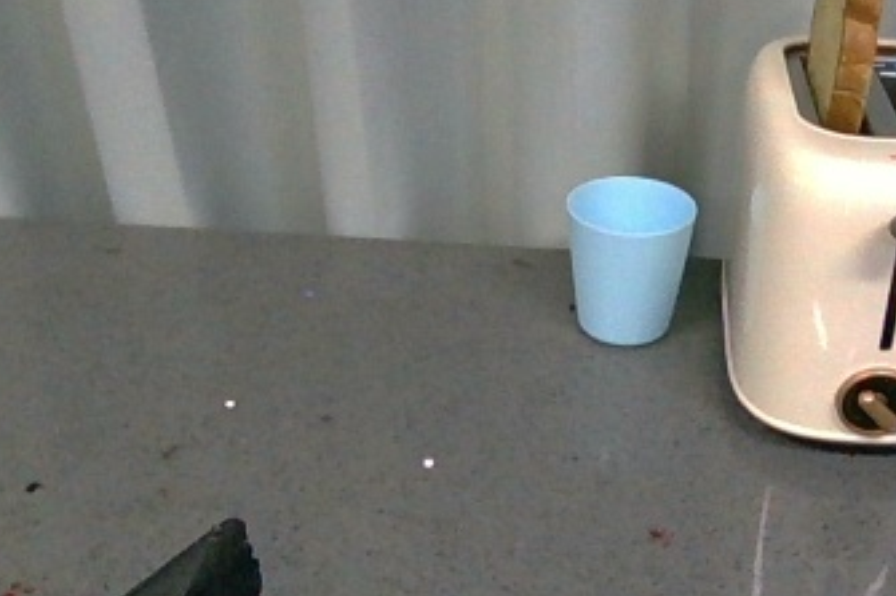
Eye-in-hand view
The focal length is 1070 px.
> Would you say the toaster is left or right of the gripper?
Confirmed: right.
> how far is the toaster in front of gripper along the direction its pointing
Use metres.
0.378 m.
